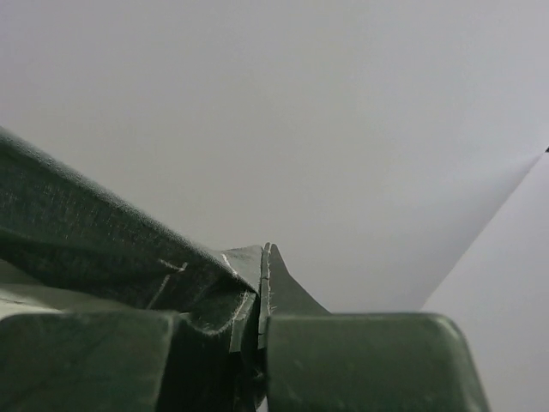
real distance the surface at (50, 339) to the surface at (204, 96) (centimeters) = 54.2
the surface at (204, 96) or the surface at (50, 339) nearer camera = surface at (50, 339)
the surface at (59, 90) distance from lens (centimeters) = 50.5
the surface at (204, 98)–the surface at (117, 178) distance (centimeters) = 19.4
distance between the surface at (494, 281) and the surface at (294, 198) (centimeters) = 38.4
